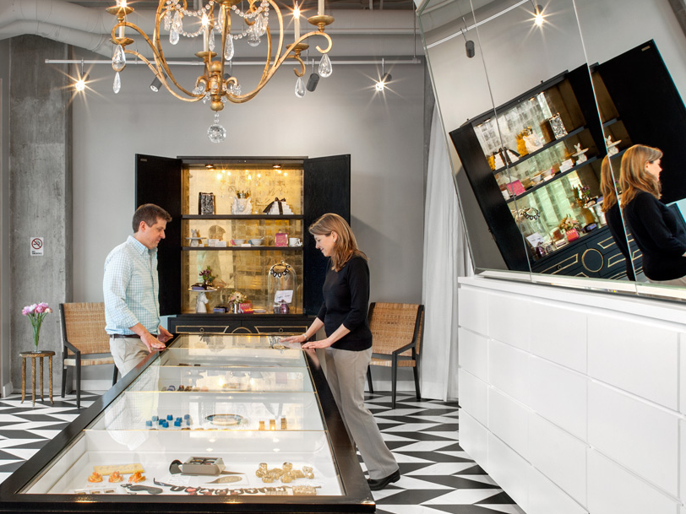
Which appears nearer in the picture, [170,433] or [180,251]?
[170,433]

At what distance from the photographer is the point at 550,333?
146 inches

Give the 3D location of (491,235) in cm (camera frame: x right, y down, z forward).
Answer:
(96, -15, 492)

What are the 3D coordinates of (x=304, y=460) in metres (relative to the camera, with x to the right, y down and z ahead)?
(-0.11, 0.59, 2.12)

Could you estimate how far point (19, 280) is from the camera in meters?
7.55

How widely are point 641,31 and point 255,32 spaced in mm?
1749

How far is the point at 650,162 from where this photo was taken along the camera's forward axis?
2.75 meters

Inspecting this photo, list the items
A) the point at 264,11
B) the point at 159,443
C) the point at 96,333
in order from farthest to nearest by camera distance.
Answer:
the point at 96,333 > the point at 264,11 > the point at 159,443

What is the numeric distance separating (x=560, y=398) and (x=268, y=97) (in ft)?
17.7

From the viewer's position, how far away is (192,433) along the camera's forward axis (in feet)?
7.74

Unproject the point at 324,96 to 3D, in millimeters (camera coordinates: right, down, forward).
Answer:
(-211, -1782, 8096)

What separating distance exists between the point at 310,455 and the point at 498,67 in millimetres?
2716

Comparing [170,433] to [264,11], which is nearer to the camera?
[170,433]

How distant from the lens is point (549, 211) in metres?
3.82

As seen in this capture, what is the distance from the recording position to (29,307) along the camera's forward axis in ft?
23.1

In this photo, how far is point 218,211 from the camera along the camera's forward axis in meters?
7.84

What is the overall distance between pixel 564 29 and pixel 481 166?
59.3 inches

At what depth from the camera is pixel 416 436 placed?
6.11 metres

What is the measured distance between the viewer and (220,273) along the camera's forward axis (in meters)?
7.86

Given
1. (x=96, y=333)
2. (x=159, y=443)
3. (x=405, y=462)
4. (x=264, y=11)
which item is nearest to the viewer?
(x=159, y=443)

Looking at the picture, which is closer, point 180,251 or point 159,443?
point 159,443

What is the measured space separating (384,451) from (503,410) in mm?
793

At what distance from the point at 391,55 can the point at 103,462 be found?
21.7ft
